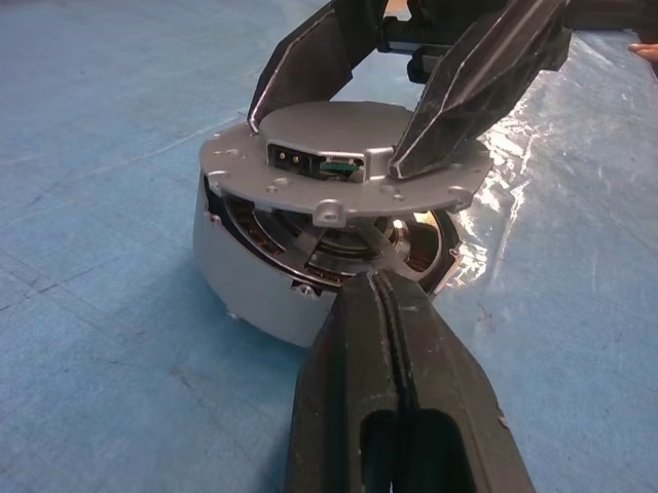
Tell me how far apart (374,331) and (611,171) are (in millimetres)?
294

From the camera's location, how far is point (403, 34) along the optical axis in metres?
0.157

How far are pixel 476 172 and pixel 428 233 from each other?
0.088ft

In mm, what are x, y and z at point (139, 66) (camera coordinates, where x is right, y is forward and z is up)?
(-138, 291, 133)

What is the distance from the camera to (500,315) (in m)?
0.164

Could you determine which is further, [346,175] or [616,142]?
[616,142]

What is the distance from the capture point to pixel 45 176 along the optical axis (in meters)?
0.183

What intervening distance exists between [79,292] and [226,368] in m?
0.060

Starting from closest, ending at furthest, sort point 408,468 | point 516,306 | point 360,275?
point 408,468
point 360,275
point 516,306

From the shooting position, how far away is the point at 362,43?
0.155m

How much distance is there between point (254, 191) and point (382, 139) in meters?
0.037

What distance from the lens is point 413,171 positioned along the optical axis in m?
0.101

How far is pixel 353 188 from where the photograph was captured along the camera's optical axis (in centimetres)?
9.8

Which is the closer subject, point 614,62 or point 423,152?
point 423,152

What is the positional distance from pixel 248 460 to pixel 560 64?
155mm

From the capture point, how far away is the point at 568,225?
0.731 ft

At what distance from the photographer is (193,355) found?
0.130m

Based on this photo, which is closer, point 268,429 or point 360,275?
point 360,275

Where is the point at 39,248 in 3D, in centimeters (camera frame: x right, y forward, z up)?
(-11.0, 15.2, 0.1)

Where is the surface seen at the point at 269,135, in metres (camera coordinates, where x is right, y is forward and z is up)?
(-0.016, 0.110, 0.031)

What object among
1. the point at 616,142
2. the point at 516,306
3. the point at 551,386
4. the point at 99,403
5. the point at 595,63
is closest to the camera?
the point at 99,403

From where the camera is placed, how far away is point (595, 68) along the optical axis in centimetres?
49.8

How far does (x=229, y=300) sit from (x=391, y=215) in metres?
0.056
